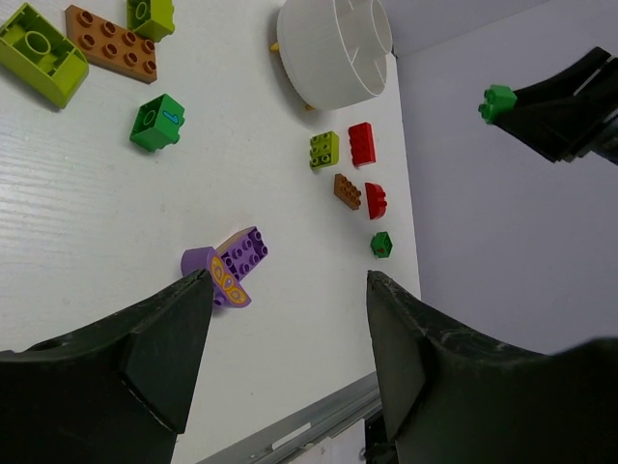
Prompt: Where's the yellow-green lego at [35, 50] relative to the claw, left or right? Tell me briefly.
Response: The yellow-green lego at [35, 50]? left.

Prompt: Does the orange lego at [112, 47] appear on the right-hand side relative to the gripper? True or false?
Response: False

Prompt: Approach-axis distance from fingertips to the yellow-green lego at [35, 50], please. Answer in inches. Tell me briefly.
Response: Around 5.4 in forward.

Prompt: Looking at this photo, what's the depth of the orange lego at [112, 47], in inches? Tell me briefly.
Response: Estimated at 10.6 in.

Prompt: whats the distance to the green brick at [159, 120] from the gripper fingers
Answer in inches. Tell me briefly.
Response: Around 7.3 in, I'd say.

